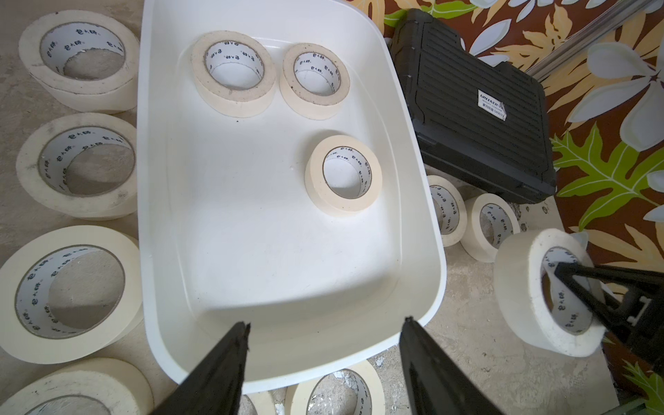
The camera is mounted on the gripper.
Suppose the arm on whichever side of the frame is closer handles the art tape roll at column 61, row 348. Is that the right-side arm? No.
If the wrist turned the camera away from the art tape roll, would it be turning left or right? Right.
